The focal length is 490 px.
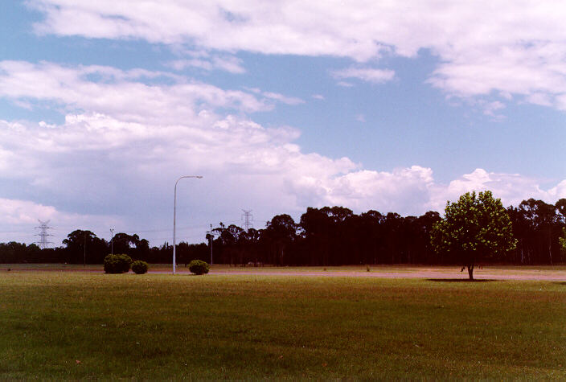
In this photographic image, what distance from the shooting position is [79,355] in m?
10.2

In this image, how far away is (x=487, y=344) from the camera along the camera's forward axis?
37.5ft

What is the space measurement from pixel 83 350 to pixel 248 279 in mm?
28429

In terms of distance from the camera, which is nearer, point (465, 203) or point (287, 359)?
point (287, 359)

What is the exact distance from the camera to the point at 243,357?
32.9 feet

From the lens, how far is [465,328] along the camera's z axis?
532 inches

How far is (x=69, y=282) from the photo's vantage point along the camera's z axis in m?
32.4

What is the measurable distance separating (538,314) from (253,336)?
10.5 metres

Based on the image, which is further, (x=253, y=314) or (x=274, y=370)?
(x=253, y=314)

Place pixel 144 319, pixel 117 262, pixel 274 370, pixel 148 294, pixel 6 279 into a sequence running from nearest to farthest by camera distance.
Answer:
pixel 274 370
pixel 144 319
pixel 148 294
pixel 6 279
pixel 117 262

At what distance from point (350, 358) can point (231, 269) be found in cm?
6781

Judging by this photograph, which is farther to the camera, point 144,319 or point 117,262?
point 117,262

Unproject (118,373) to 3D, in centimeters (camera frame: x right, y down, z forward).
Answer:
(-296, 329, 891)

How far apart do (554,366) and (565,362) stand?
52 cm

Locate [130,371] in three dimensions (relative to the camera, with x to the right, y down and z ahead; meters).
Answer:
(-2.77, 3.29, 9.00)

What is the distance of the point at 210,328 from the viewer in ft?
43.1

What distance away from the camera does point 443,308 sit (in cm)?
1794

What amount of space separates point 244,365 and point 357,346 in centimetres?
287

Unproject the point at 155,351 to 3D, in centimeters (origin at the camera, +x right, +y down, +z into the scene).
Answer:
(-272, 342, 1056)

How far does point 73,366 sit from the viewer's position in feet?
30.8

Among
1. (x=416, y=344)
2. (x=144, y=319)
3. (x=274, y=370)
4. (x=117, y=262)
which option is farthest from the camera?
(x=117, y=262)

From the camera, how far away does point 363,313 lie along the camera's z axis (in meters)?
16.2

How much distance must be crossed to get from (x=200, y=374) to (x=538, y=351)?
7341mm
